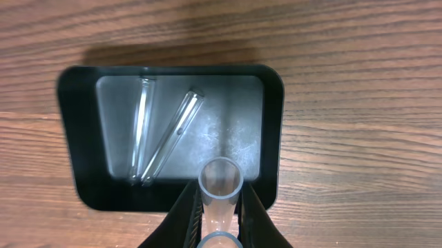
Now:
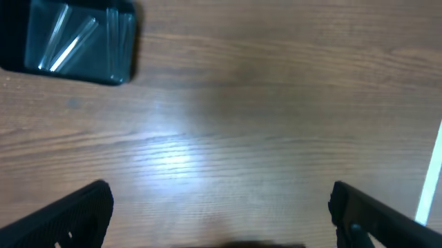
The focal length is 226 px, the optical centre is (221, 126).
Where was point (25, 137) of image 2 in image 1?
out of view
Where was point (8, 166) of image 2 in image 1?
out of view
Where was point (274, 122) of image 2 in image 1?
out of view
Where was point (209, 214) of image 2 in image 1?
out of view
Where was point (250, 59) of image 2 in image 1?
out of view
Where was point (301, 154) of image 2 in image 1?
out of view
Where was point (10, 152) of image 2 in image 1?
out of view
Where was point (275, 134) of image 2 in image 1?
out of view
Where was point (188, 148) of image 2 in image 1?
out of view
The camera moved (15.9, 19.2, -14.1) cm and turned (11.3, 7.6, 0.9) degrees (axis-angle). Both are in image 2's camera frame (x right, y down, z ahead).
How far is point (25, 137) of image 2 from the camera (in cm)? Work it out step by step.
Same point in image 1: out of view, so can't triangulate
Estimated depth ≈ 35.8 cm
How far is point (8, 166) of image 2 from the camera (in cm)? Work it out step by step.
Same point in image 1: out of view, so can't triangulate
Estimated depth ≈ 35.8 cm
